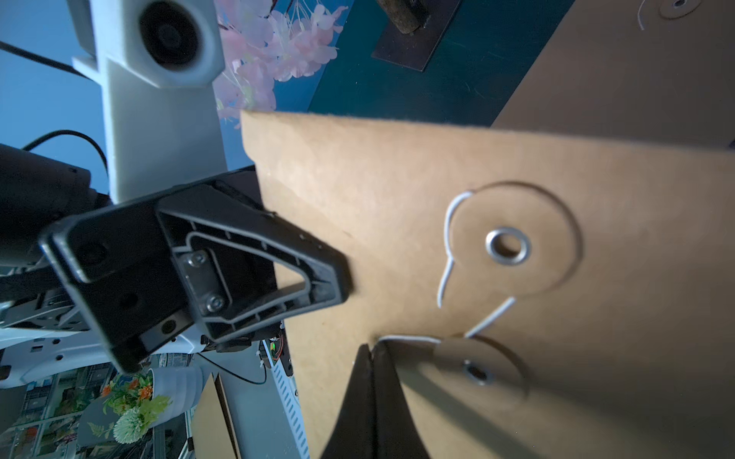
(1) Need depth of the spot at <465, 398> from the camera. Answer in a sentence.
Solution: From where the picture was taken, the spot at <465, 398> is about 3.1in away.
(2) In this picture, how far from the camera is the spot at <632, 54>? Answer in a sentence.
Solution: The distance from the camera to the spot at <632, 54> is 9.5in.
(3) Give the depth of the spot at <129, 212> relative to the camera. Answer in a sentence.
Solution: Looking through the camera, the spot at <129, 212> is about 3.8in away.
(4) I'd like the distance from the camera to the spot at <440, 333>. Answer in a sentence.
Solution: Along the camera's viewing axis, the spot at <440, 333> is 3.0in out.
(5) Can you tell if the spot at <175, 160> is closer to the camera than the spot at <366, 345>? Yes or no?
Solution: No.
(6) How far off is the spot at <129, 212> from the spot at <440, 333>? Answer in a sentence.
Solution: Between the spot at <440, 333> and the spot at <129, 212>, the distance is 4.7in.
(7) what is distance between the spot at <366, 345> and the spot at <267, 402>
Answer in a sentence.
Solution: A straight line from the spot at <366, 345> to the spot at <267, 402> would be 22.4in long.
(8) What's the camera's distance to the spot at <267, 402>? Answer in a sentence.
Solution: The camera's distance to the spot at <267, 402> comes out to 20.5in.
